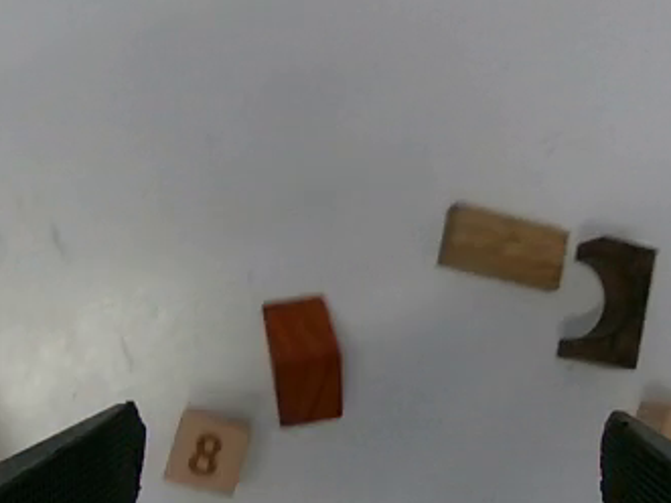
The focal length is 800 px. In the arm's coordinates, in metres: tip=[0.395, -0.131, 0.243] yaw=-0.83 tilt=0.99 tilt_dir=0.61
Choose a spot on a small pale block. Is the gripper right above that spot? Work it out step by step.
Small pale block: pixel (209, 447)
Where the gripper would land: (296, 409)
Error right in the picture ≈ -0.037 m
Error up in the picture ≈ -0.017 m
Picture right, in the arm's axes = (cos(yaw), sin(yaw)) = (cos(-0.83), sin(-0.83)) = (0.675, -0.738)
Picture up, in the arm's axes = (-sin(yaw), cos(yaw)) = (0.738, 0.675)
Move = error right × picture right + error up × picture up = -0.037 × (0.675, -0.738) + (-0.017) × (0.738, 0.675) = (-0.038, 0.016) m
Target = tip + move = (0.395, -0.131) + (-0.038, 0.016) = (0.357, -0.115) m
Distance to move = √((-0.038)² + 0.016²) = 0.041 m
Lined up (within 0.02 m)? 0.041 ≥ 0.02, so no
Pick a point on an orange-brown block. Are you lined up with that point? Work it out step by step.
Orange-brown block: pixel (301, 339)
Where the gripper would land: (296, 409)
Error right in the picture ≈ 0.001 m
Error up in the picture ≈ 0.030 m
Picture right, in the arm's axes = (cos(yaw), sin(yaw)) = (cos(-0.83), sin(-0.83)) = (0.675, -0.738)
Picture up, in the arm's axes = (-sin(yaw), cos(yaw)) = (0.738, 0.675)
Move = error right × picture right + error up × picture up = 0.001 × (0.675, -0.738) + 0.030 × (0.738, 0.675) = (0.023, 0.020) m
Target = tip + move = (0.395, -0.131) + (0.023, 0.020) = (0.418, -0.111) m
Distance to move = √(0.023² + 0.020²) = 0.030 m
Lined up (within 0.02 m)? 0.030 ≥ 0.02, so no
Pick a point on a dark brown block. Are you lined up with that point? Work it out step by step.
Dark brown block: pixel (625, 268)
Where the gripper would land: (296, 409)
Error right in the picture ≈ 0.152 m
Error up in the picture ≈ 0.068 m
Picture right, in the arm's axes = (cos(yaw), sin(yaw)) = (cos(-0.83), sin(-0.83)) = (0.675, -0.738)
Picture up, in the arm's axes = (-sin(yaw), cos(yaw)) = (0.738, 0.675)
Move = error right × picture right + error up × picture up = 0.152 × (0.675, -0.738) + 0.068 × (0.738, 0.675) = (0.153, -0.066) m
Target = tip + move = (0.395, -0.131) + (0.153, -0.066) = (0.548, -0.197) m
Distance to move = √(0.153² + (-0.066)²) = 0.167 m
Lined up (within 0.02 m)? 0.167 ≥ 0.02, so no
